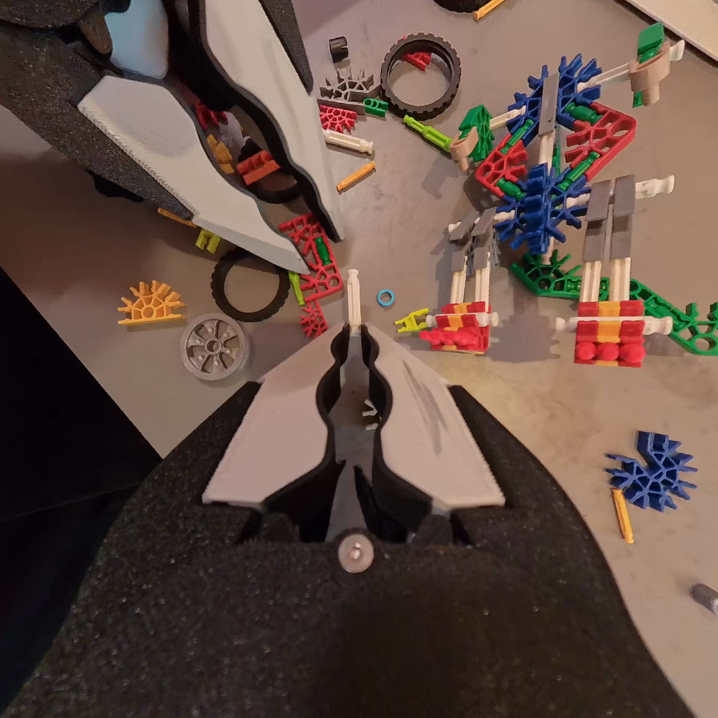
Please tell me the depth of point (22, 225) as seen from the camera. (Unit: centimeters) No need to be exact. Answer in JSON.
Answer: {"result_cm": 19}
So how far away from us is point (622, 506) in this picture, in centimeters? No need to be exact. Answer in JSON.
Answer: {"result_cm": 15}
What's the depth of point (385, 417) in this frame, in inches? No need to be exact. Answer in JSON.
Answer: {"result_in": 4}
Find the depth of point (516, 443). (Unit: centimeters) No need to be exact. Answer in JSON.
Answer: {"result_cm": 8}
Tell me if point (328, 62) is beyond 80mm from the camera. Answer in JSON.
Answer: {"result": true}
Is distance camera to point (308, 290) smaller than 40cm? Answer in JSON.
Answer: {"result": true}
